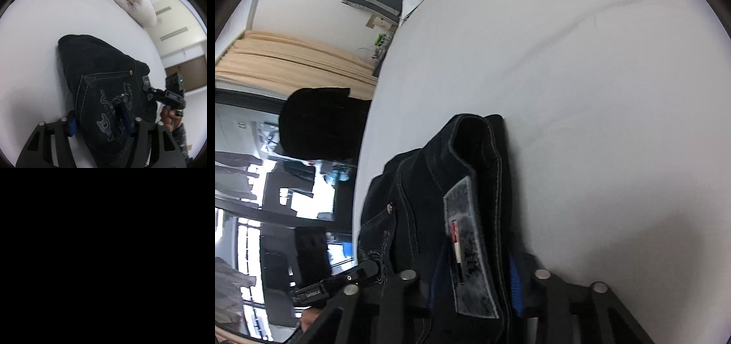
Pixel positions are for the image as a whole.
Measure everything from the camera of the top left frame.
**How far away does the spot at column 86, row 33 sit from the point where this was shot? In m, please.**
Along the camera's viewing axis, the spot at column 86, row 33 is 0.150 m out.

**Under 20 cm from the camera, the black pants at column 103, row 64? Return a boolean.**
true

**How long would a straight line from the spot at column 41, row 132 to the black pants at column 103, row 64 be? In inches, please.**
The distance of the spot at column 41, row 132 from the black pants at column 103, row 64 is about 4.8 in.

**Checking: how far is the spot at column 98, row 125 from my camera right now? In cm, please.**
The spot at column 98, row 125 sits 8.9 cm from the camera.

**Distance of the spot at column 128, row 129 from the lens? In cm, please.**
The range from the camera to the spot at column 128, row 129 is 6.8 cm.

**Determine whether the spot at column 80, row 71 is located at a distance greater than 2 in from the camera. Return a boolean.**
true

